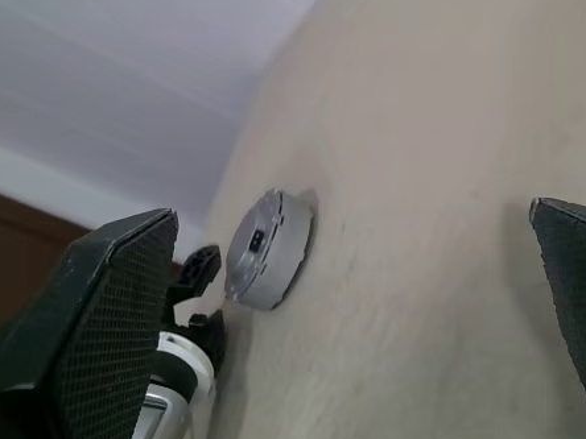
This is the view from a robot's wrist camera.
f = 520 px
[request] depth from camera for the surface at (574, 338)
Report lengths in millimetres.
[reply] 87 mm
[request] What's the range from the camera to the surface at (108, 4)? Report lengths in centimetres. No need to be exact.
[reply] 83 cm
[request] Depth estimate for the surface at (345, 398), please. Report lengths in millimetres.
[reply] 230 mm
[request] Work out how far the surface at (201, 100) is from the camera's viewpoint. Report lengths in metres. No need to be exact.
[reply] 0.93 m
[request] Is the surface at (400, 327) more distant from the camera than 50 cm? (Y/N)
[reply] N
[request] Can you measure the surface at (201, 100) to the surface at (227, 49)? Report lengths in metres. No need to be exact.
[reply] 0.12 m
